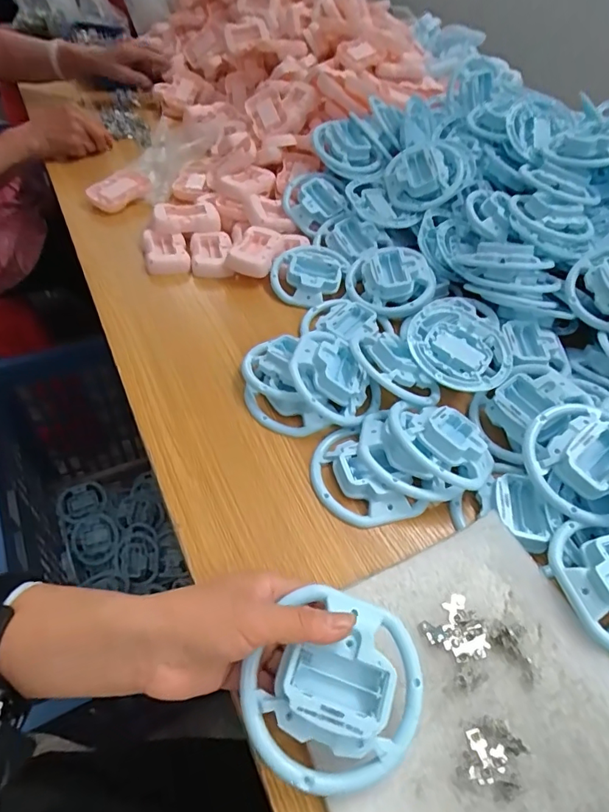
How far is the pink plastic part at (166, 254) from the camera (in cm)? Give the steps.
Opposite edges: (142, 254), (189, 254)
Real size ≈ 5.8 cm
Apparent size = 189 − 142 = 47 px
Focal length ≈ 480 px
Distance from the camera = focal length × real size / apparent size = 480 × 5.8 / 47 = 59.2 cm
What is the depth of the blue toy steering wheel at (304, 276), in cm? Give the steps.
Opposite edges: (269, 273), (345, 273)
Real size ≈ 9.5 cm
Apparent size = 345 − 269 = 76 px
Distance from the camera = focal length × real size / apparent size = 480 × 9.5 / 76 = 60.0 cm
